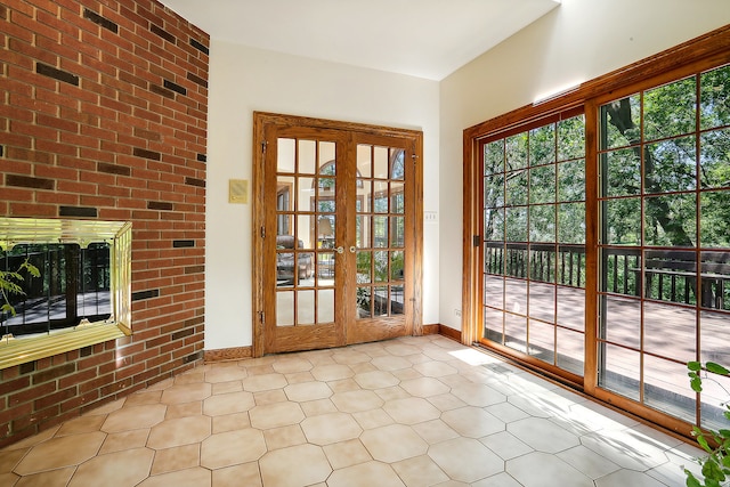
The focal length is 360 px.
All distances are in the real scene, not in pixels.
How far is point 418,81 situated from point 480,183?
135 centimetres

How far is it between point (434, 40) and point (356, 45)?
692 mm

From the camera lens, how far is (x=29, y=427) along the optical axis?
78.8 inches

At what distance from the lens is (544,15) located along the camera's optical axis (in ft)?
9.14

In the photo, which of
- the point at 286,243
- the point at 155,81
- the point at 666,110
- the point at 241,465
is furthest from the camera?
the point at 286,243

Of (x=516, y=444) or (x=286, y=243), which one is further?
(x=286, y=243)

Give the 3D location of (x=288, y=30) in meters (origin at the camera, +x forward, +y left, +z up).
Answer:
(3.01, 0.64, 1.79)

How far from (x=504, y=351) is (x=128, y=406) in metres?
3.00

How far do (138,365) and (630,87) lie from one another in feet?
12.5

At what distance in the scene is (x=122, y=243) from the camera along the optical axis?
97.8 inches

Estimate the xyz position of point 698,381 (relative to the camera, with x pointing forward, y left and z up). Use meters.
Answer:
(1.07, -1.00, -0.41)

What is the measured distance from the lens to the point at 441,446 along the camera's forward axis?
6.29 ft

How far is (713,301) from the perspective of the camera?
209 centimetres

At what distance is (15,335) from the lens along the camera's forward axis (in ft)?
6.50

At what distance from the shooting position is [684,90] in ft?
6.94

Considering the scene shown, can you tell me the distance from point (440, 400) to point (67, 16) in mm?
3348

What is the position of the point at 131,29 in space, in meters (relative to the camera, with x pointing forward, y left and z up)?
(2.50, 1.62, 1.49)

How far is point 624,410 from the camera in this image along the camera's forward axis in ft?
7.59

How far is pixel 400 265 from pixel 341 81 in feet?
6.49

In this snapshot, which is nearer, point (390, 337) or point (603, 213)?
point (603, 213)

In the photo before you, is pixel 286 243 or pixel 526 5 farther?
pixel 286 243

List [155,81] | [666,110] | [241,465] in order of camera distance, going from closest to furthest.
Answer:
1. [241,465]
2. [666,110]
3. [155,81]

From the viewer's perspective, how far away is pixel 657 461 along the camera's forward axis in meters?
1.81
